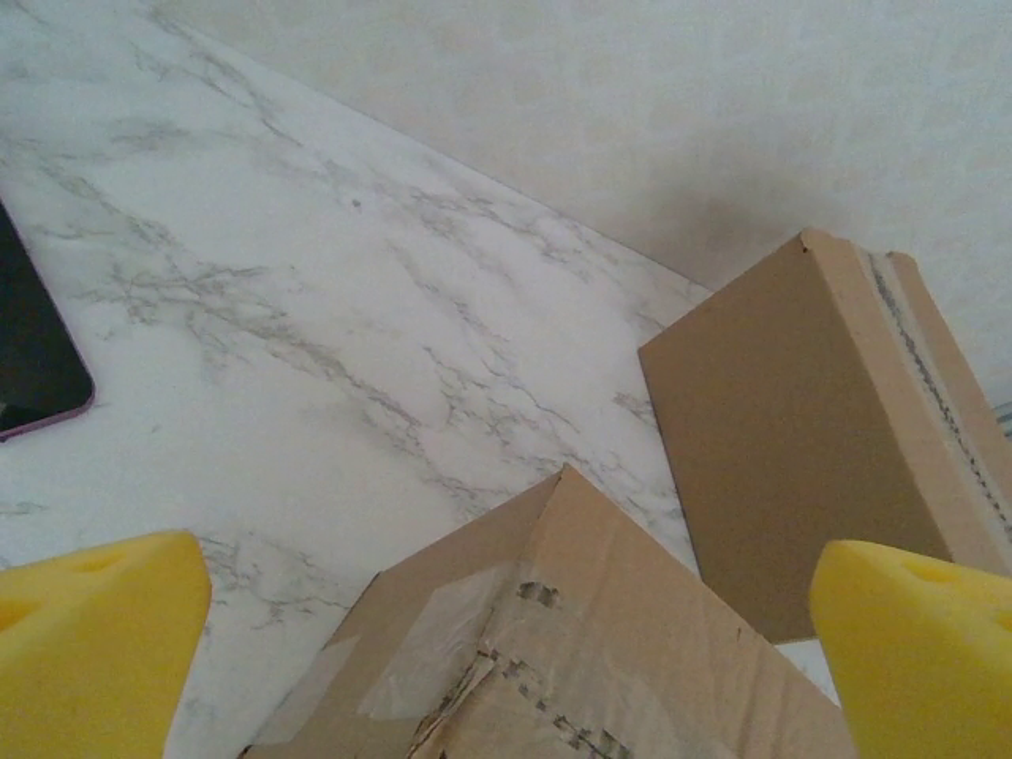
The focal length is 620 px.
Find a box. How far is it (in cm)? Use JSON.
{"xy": [824, 415], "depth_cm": 36.0}
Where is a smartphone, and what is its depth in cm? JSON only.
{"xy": [48, 386], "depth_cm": 26.9}
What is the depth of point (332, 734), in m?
0.181
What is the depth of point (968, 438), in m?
0.367
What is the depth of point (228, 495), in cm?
29.6
